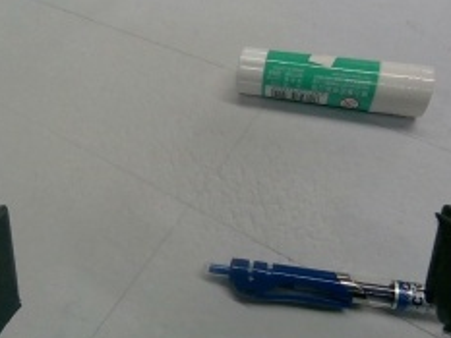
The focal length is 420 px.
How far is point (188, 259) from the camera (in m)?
0.198
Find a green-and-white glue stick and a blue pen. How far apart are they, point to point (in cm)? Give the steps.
Green-and-white glue stick: at (333, 82), depth ≈ 21.7 cm
Blue pen: at (295, 282), depth ≈ 17.8 cm
Offset in the image plane ≈ 10.1 cm
Depth offset = 21.7 - 17.8 = 3.9 cm
Total distance = √(offset in the image plane² + depth offset²) = √(10.1² + 3.9²) = 10.8 cm
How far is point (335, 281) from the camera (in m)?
0.175
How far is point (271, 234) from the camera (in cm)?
19.9
